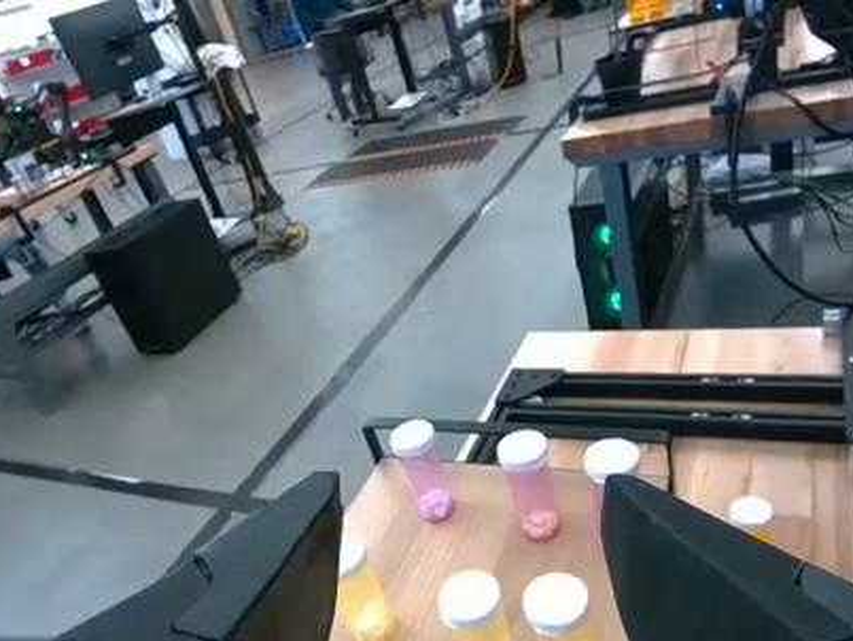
1. how wide would u say the white cap at pixel x=556, y=593 is
In centimeters, please. Number only.
2.5
2. between the white cap at pixel x=556, y=593 and the pink bottle at pixel x=414, y=436 which is further from camera
pink bottle
